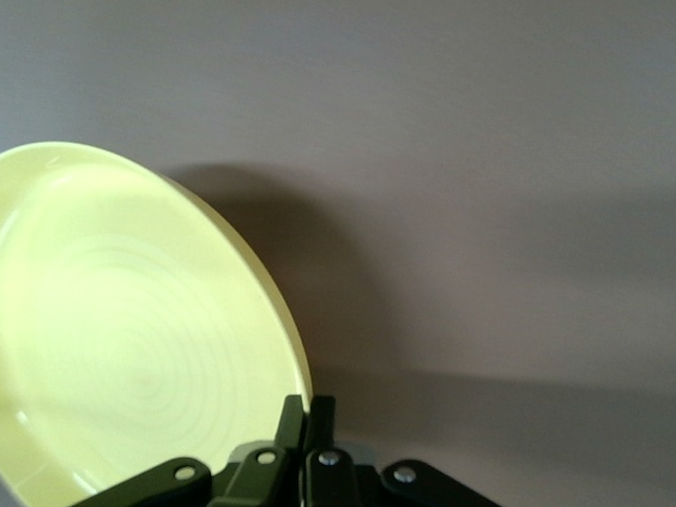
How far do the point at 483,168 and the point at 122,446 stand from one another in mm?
197

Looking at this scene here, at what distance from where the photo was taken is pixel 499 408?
17.9cm

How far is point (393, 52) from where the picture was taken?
0.551ft

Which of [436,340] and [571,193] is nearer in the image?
[571,193]

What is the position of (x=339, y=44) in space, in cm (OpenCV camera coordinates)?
(0.1, -7.8, 17.3)

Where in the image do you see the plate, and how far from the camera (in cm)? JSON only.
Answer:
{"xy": [113, 327], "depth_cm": 19.8}

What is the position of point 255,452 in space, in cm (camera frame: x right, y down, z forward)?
(-2.2, 5.2, 12.1)

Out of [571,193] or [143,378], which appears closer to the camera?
[571,193]

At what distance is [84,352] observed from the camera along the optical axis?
206 millimetres

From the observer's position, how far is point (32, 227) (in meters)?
0.19

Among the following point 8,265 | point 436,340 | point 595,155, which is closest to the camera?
point 595,155

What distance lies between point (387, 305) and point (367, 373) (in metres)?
0.03

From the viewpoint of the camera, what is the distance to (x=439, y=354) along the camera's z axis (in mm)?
183

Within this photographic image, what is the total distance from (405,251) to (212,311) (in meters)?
0.08

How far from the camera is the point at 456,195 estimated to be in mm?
170

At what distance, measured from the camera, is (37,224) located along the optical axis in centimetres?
19.3

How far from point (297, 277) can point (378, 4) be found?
0.11 meters

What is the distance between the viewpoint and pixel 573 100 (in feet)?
0.50
